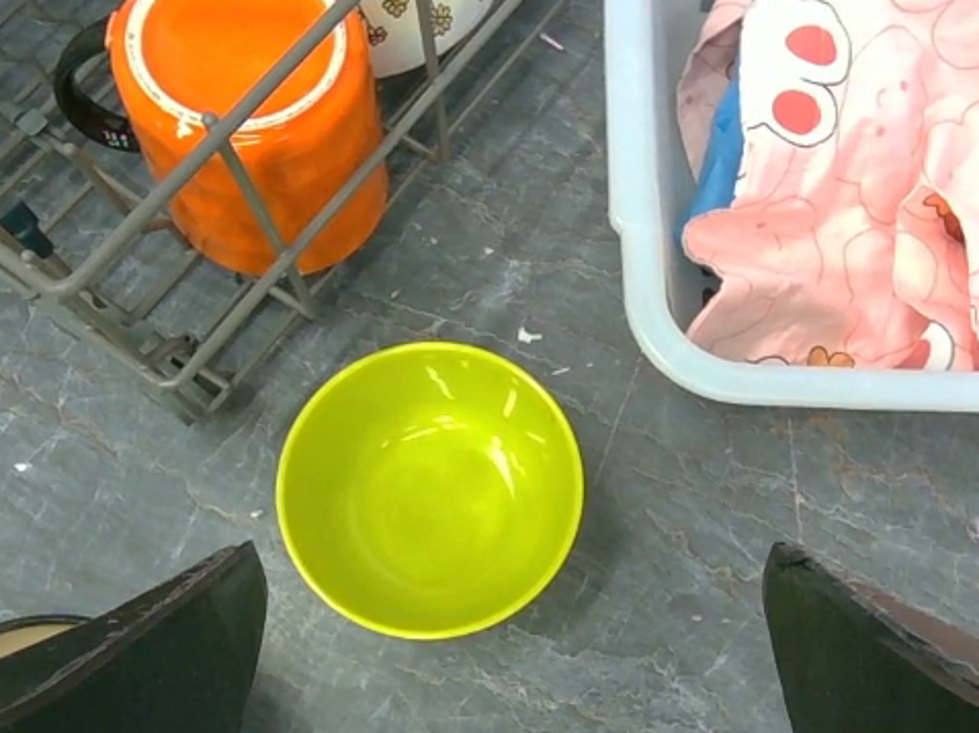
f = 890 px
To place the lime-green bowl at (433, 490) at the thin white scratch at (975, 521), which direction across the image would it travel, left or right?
right
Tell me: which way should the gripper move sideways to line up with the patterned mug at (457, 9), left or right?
left
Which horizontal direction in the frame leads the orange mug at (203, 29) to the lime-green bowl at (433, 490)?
right
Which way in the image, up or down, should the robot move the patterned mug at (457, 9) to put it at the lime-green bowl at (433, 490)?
down
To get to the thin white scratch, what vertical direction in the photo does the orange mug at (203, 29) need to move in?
down
